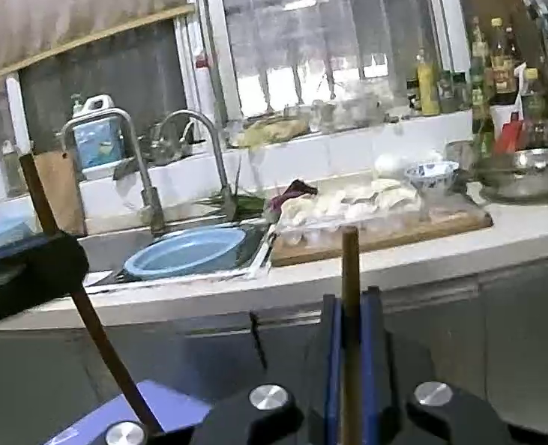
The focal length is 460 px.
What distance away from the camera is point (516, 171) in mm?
837

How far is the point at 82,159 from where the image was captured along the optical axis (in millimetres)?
1297

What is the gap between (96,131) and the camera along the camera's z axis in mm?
1273

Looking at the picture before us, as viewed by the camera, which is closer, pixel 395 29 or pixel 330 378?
pixel 330 378

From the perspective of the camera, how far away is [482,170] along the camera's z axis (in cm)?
88.6

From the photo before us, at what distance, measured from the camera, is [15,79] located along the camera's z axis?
1.35m

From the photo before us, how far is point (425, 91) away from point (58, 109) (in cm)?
114.3

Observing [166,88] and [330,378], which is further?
[166,88]

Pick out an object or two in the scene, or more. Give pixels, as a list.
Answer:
- lighter chopstick [349,431]

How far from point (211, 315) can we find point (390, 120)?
2.344 ft

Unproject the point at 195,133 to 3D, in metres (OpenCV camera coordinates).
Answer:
(-0.235, -0.256, 1.329)

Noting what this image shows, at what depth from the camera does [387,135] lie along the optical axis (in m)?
1.16

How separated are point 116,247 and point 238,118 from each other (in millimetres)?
519

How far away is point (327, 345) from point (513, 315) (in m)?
0.73

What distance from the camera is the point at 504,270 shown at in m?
0.68

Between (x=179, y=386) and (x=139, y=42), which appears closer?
(x=179, y=386)

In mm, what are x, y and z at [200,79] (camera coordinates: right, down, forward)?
(-215, -398, 1247)

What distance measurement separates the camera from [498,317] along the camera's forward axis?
0.71 m
